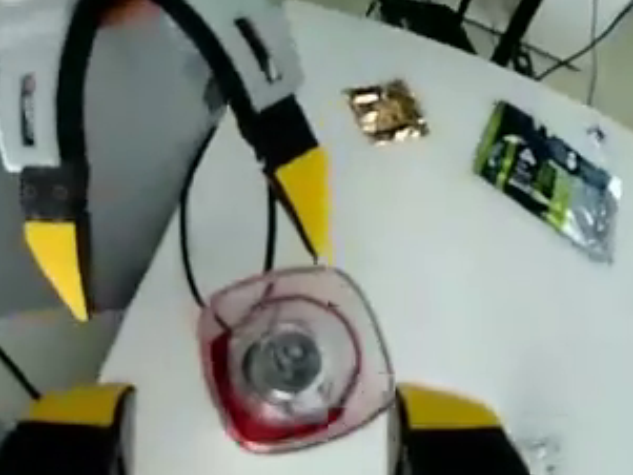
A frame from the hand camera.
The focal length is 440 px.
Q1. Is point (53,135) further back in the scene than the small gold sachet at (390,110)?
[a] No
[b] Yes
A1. a

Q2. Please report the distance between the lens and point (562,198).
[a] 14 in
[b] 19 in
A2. a

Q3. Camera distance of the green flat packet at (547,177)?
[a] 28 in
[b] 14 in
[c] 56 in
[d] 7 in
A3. b

